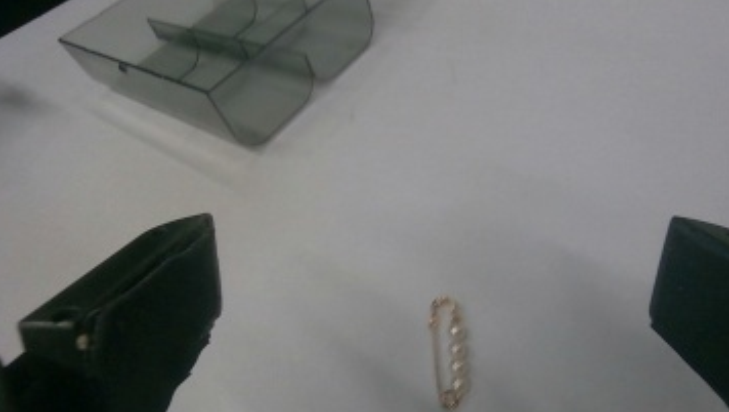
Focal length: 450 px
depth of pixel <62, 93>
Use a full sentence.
The photo places pixel <62, 93> at a depth of 36.6 cm.
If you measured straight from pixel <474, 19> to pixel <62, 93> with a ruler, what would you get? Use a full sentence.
Taking depth into account, pixel <474, 19> and pixel <62, 93> are 32.3 cm apart.
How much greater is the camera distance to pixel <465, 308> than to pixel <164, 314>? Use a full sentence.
Compared with pixel <164, 314>, pixel <465, 308> is farther from the lens by 9.0 cm.
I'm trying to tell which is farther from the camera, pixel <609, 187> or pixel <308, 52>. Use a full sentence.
Between pixel <609, 187> and pixel <308, 52>, the greater distance from the camera belongs to pixel <308, 52>.
